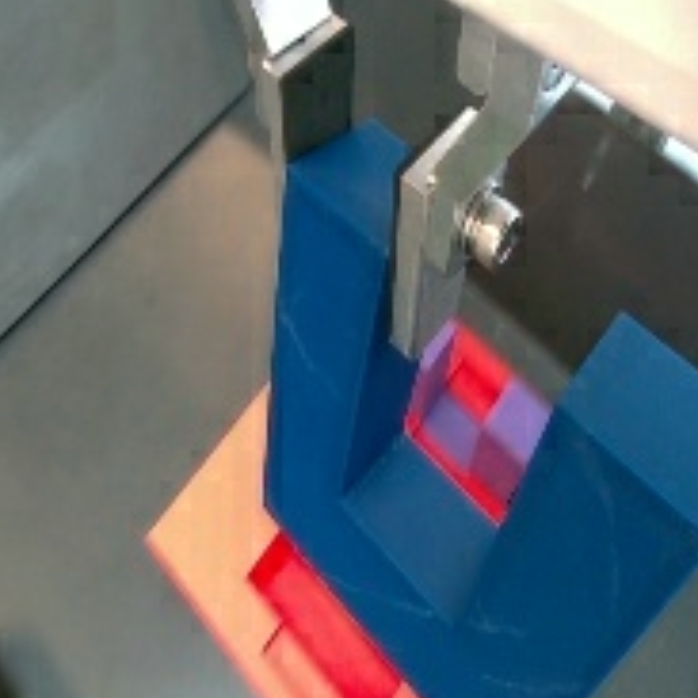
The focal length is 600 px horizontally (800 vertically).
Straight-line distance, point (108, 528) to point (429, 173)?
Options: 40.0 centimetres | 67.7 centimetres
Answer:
40.0 centimetres
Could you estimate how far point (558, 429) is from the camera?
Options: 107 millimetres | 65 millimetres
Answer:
107 millimetres
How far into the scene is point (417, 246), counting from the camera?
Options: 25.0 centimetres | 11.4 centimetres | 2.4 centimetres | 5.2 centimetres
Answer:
11.4 centimetres
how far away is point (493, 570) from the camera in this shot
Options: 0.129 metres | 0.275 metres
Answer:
0.129 metres
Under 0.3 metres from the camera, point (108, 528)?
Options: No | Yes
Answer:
No
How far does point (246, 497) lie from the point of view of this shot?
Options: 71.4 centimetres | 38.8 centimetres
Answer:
38.8 centimetres
